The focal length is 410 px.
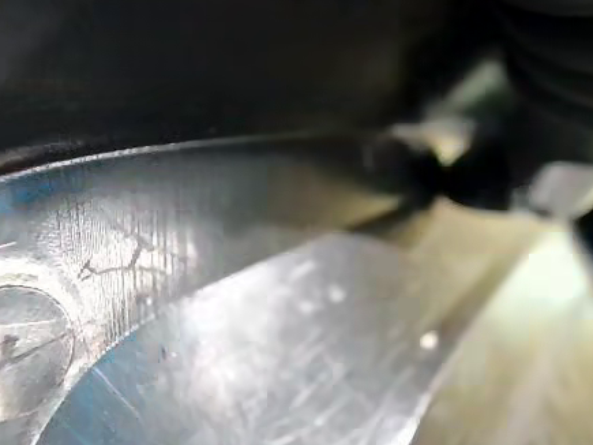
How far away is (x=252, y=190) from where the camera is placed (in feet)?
0.275

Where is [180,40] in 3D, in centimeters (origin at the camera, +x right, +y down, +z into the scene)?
(-1.7, -2.7, 6.3)

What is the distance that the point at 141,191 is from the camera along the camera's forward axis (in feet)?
0.230

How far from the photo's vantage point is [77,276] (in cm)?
6.4

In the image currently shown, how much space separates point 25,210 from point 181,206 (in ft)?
0.080

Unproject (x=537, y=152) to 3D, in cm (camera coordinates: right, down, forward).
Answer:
(4.2, -1.2, 7.5)

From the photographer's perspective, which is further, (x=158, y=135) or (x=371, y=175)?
(x=371, y=175)

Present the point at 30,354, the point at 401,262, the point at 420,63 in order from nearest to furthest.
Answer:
1. the point at 30,354
2. the point at 420,63
3. the point at 401,262

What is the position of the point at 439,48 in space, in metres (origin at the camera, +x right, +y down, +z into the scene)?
(0.027, -0.032, 0.081)

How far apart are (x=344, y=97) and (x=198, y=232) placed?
4.0cm

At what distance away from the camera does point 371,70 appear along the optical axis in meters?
0.082

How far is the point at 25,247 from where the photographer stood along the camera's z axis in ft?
0.197

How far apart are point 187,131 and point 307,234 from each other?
0.116 feet

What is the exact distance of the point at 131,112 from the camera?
65mm

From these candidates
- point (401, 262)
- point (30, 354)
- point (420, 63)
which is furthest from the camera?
point (401, 262)

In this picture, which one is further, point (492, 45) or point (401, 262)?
point (401, 262)

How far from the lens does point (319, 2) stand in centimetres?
6.9

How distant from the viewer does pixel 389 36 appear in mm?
78

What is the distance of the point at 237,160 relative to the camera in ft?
0.266
